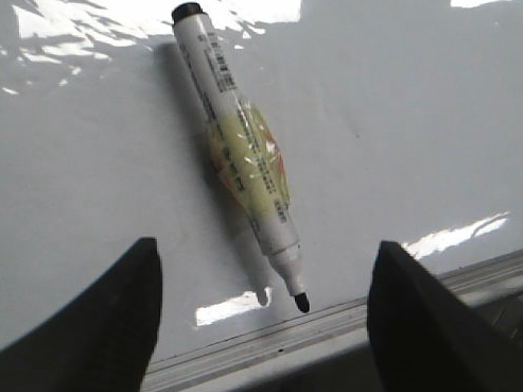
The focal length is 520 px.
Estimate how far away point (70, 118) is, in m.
0.20
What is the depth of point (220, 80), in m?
0.21
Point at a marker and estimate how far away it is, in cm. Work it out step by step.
Position in the image: (242, 151)
Opposite edges: (173, 10), (300, 265)
Size in the image = sqrt((300 - 173)**2 + (265 - 10)**2) = 285 px
Actual size ~ 11.7 cm
Depth = focal length * actual size / size in the image = 520 * 11.7 / 285 = 21.3 cm
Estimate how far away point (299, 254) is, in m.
0.21
